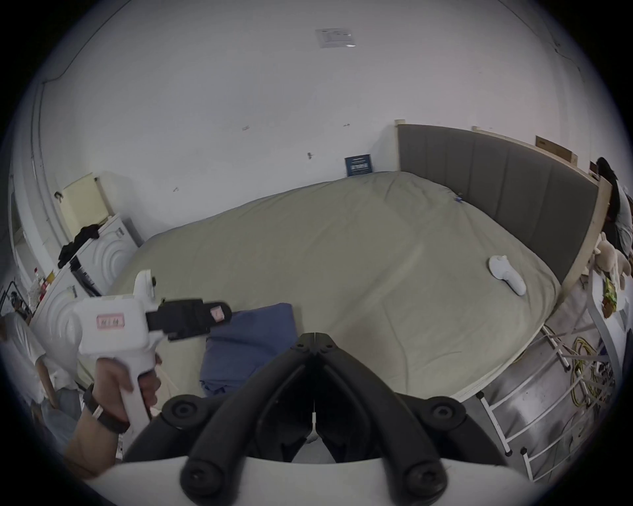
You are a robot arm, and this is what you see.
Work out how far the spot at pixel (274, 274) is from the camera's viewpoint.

Maybe 52 centimeters.

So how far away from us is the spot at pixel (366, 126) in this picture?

The camera is 100 centimeters from the spot at pixel (366, 126).

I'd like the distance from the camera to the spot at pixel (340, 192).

It's roughly 91 centimeters from the lens.

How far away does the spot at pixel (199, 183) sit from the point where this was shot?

107 centimeters or so.

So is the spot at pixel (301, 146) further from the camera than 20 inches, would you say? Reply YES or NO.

YES.

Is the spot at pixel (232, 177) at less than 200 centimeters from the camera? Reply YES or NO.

YES.

